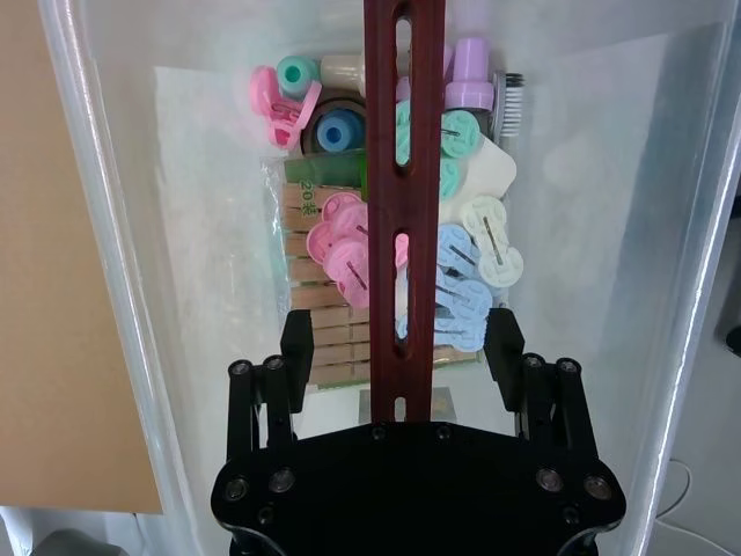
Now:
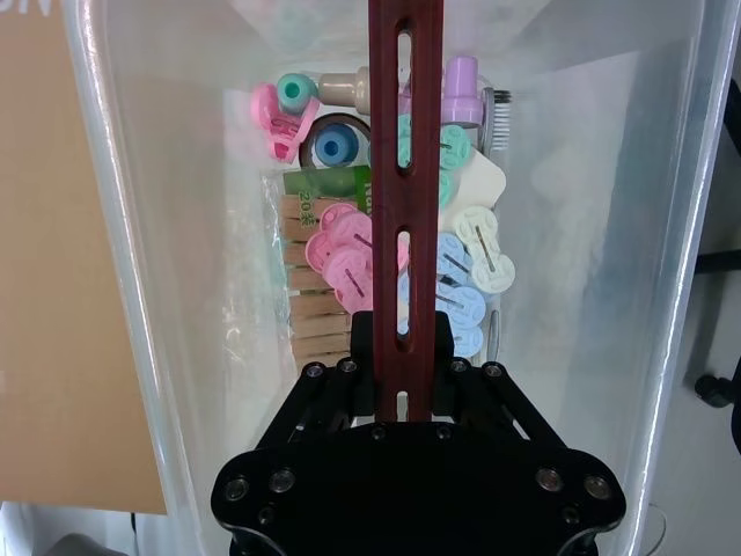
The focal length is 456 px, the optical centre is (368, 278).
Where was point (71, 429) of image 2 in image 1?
[40, 431]
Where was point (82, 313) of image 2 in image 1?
[31, 308]
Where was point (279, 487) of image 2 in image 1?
on the gripper
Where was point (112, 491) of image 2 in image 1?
[95, 492]
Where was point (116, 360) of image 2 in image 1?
[77, 358]
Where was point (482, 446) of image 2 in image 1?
on the gripper
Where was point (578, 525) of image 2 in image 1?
on the gripper
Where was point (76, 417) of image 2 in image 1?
[44, 419]
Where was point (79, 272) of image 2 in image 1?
[19, 263]
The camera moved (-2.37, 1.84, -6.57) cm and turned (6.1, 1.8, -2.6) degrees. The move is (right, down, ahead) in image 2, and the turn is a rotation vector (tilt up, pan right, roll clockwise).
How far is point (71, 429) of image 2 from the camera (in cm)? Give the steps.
In image 1: (40, 431)
Lens distortion: small
With the camera's turn undone = (40, 431) rotated by (-6.1, -1.8, 2.6) degrees = (-5, 475)
Parallax in x = -5 - 71 = -76 px
Pixels from centre = -5 - 368 = -373 px
Depth = (focal length * move right - pixels from centre * move ahead) / parallax = (456 * (-2.37) - (-373) * (-6.57)) / (-76) = (-1080.72 - 2450.61) / (-76) = -3531.33 / (-76) = 46.5 cm
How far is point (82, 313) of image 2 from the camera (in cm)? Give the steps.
In image 1: (31, 308)
Lens distortion: small
With the camera's turn undone = (31, 308) rotated by (-6.1, -1.8, 2.6) degrees = (2, 342)
Parallax in x = 2 - 82 = -80 px
Pixels from centre = 2 - 368 = -366 px
Depth = (focal length * move right - pixels from centre * move ahead) / parallax = (456 * (-2.37) - (-366) * (-6.57)) / (-80) = (-1080.72 - 2404.62) / (-80) = -3485.34 / (-80) = 43.6 cm
